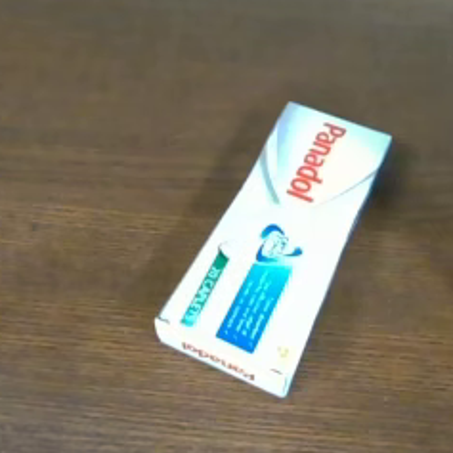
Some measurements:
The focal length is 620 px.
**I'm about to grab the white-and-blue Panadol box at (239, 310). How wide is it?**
Around 46 mm, I'd say.

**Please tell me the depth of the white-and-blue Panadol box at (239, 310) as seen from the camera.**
About 217 mm.

